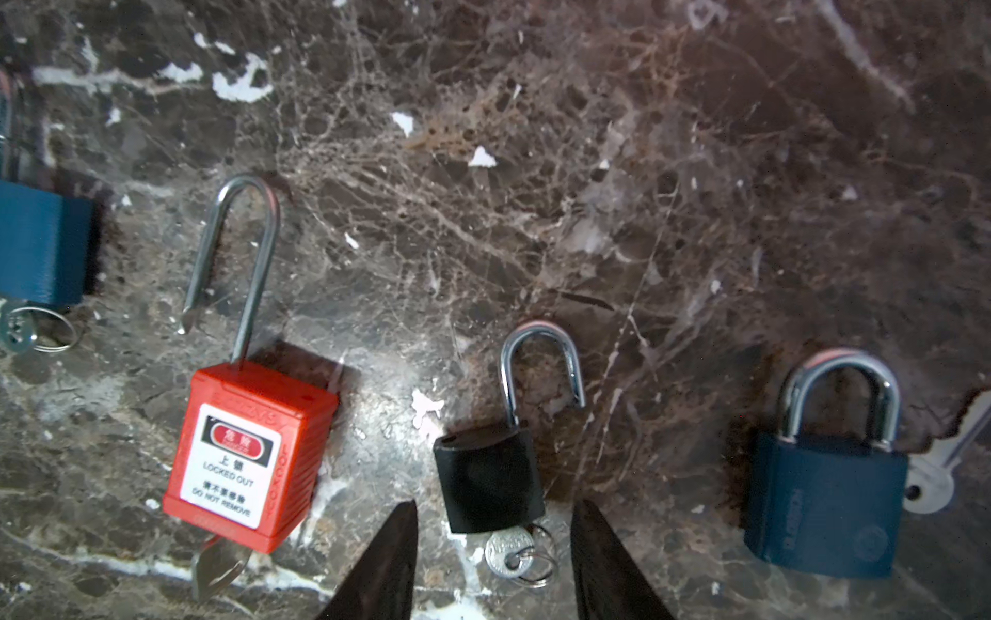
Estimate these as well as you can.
For the fingers to line up with the red padlock at (249,456), the hand should shift 2.9 inches to the left.
With respect to the gripper tips, the lateral displacement of the dark blue padlock at (826,504) is 3.8 inches to the right.
The distance from the fingertips to the small black padlock at (488,478) is 0.5 inches.
To be level with the red padlock at (249,456), the gripper must still advance 0.7 inches.
Aligning the fingers with the red padlock at (249,456), as seen in the wrist camera, takes a vertical move of 0.2 inches up.
